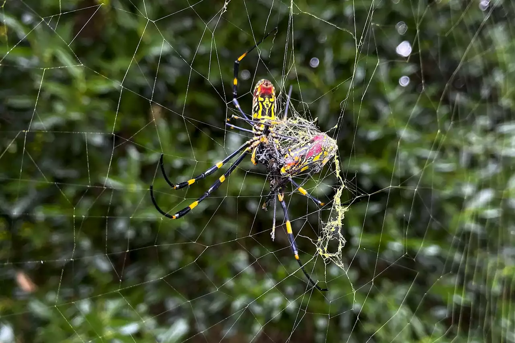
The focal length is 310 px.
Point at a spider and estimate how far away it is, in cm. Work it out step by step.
Pixel: (269, 150)
Edge pixels: (180, 216), (275, 29)
Size in pixels = √((275 − 180)² + (216 − 29)²) = 210 px
True size ≈ 7.5 cm
Distance from the camera = focal length × true size ÷ size in pixels = 310 × 7.5 ÷ 210 = 11.1 cm
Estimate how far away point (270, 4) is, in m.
0.149
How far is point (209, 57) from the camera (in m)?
0.150
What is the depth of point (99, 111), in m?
0.136
